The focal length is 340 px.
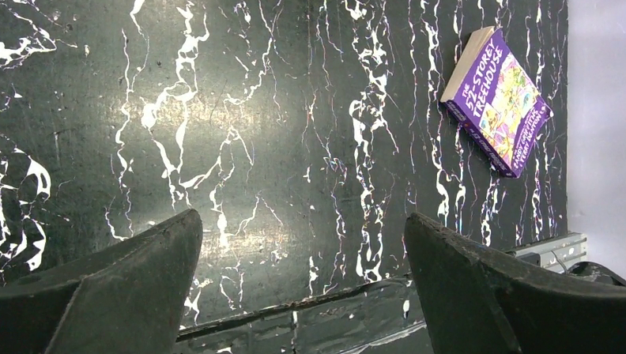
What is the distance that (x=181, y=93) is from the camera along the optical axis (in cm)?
29.1

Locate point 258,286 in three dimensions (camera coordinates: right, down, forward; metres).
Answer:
(-0.053, 0.107, 0.333)

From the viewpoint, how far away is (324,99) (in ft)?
1.210

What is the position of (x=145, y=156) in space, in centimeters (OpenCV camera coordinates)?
(-13.7, -1.7, 27.7)

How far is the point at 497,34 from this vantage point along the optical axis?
47.7 cm

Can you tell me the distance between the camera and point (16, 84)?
232 mm

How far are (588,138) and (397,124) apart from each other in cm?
51.8

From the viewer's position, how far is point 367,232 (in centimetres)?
40.5

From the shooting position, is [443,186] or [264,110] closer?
[264,110]

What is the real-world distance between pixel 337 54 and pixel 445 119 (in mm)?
195

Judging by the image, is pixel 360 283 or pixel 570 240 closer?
pixel 360 283

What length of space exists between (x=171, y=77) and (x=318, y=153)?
0.160 metres

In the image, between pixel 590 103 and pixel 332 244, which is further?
pixel 590 103

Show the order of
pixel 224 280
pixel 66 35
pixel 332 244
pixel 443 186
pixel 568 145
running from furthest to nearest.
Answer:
pixel 568 145 → pixel 443 186 → pixel 332 244 → pixel 224 280 → pixel 66 35

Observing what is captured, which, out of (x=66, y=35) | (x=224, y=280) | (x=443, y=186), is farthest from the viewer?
(x=443, y=186)

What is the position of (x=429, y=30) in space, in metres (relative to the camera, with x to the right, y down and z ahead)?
(0.155, -0.195, 0.455)

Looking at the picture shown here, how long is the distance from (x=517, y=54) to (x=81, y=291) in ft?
2.210

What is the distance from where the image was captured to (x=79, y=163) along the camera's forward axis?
25.3 centimetres

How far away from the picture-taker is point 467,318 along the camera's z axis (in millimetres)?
92

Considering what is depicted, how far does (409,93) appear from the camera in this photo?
43.7 centimetres

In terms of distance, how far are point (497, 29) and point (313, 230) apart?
1.246 ft

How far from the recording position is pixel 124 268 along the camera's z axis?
0.086 metres

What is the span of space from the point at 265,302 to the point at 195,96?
0.678ft
